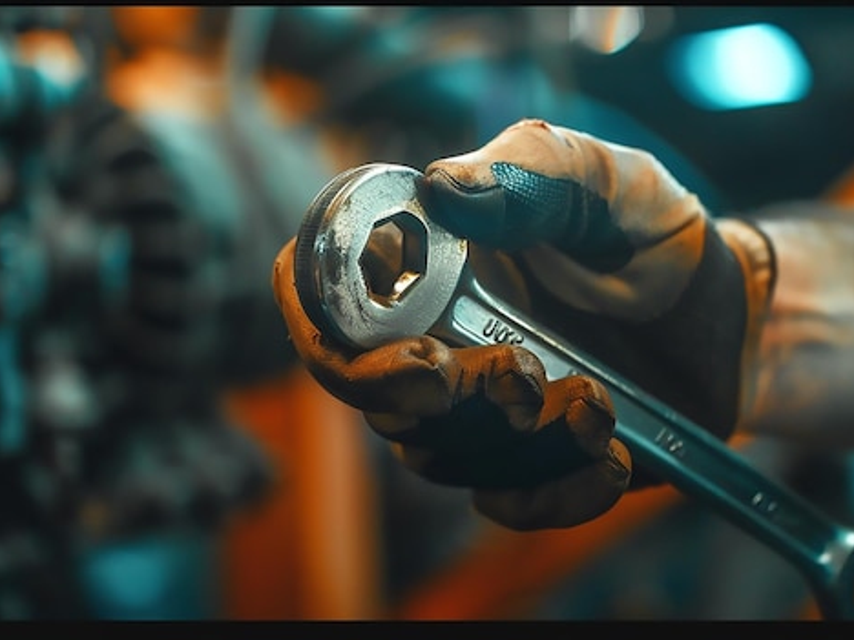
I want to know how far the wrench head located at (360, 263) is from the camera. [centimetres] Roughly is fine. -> 51 centimeters
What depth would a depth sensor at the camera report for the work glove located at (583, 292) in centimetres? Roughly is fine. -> 58 centimeters
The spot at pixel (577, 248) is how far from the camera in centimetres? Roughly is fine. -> 57 centimeters
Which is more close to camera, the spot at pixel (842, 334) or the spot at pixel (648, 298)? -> the spot at pixel (648, 298)
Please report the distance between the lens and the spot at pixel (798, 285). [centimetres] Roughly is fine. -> 70 centimeters
